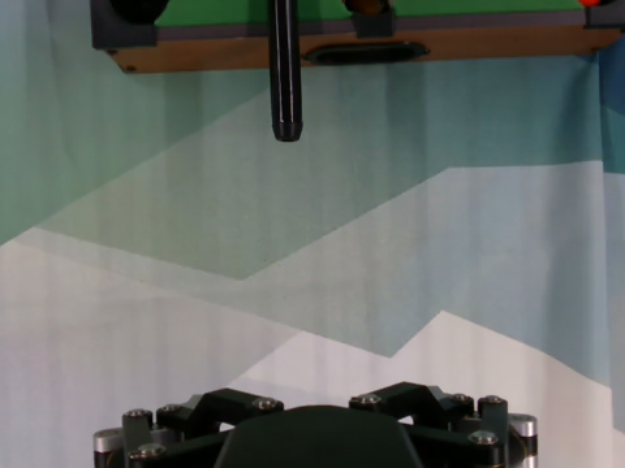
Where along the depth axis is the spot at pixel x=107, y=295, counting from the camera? ~44.6 cm
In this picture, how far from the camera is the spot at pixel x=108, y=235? ~44.6 cm
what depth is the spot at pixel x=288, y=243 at ~44.6 cm
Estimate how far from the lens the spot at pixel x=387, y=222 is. ~44.6 cm
